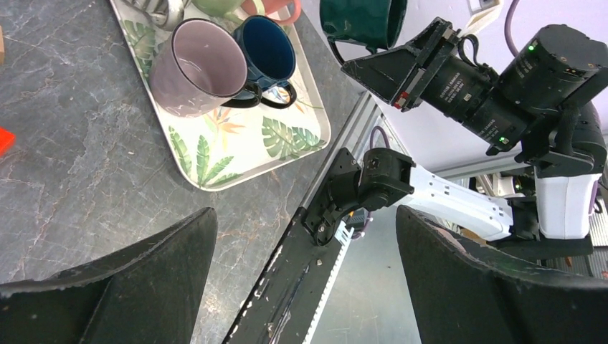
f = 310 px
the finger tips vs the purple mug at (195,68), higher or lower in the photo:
Lower.
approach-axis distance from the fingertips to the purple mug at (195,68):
279 millimeters.
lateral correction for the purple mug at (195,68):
Left.
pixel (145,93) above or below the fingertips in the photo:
Above.
